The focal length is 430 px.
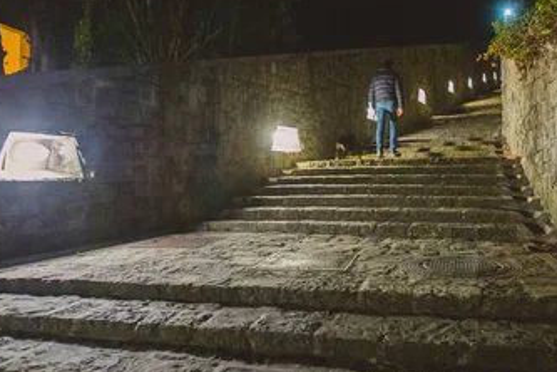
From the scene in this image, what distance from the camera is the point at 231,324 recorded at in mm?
3076

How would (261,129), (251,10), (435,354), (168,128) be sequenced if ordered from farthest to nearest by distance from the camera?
(251,10) > (261,129) > (168,128) > (435,354)

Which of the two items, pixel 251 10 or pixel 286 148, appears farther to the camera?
pixel 251 10

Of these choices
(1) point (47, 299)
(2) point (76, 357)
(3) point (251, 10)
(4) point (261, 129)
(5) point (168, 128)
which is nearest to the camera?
(2) point (76, 357)

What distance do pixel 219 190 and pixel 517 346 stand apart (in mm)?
5415

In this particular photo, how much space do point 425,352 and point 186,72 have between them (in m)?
5.38

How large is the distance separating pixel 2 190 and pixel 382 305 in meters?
4.08

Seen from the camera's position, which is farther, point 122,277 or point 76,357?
point 122,277

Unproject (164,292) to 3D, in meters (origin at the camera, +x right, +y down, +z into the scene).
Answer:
(-0.87, 0.84, 3.71)

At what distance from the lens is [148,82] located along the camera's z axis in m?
6.20

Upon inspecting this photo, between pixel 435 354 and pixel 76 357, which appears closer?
pixel 435 354

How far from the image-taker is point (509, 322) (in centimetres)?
274

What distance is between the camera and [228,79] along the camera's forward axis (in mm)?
7246

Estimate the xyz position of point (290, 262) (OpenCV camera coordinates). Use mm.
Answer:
(142, 724, 4267)

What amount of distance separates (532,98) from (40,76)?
610 centimetres

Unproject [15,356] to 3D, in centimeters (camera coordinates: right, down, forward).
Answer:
(-166, 108, 318)

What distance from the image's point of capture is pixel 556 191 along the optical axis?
459 centimetres

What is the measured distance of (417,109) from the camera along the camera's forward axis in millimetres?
14327

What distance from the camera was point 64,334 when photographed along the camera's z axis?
3.44 meters

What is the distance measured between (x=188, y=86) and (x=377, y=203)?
10.9 ft

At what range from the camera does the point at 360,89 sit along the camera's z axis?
1147 centimetres

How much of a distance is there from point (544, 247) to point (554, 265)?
31.7 inches

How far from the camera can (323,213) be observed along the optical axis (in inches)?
247
